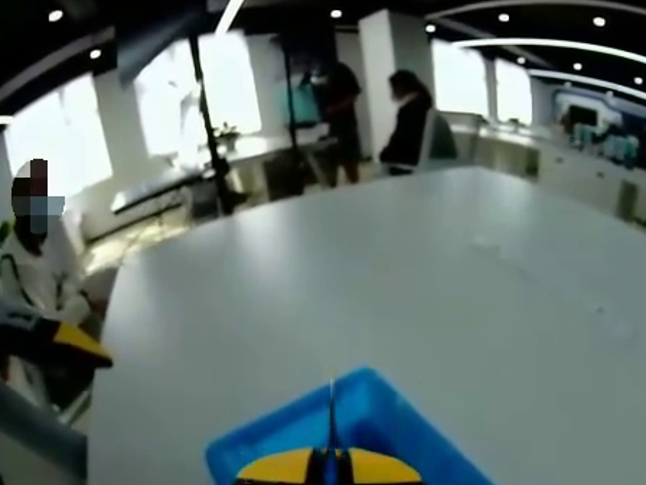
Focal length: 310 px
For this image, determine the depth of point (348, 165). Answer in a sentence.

I'd estimate 2.61m.

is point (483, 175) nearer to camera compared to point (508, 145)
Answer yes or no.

Yes

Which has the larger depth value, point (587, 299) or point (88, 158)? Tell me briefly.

Point (88, 158), I'd say.

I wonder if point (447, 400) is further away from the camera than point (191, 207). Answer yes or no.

No

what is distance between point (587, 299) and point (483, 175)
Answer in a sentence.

It's about 0.71m.

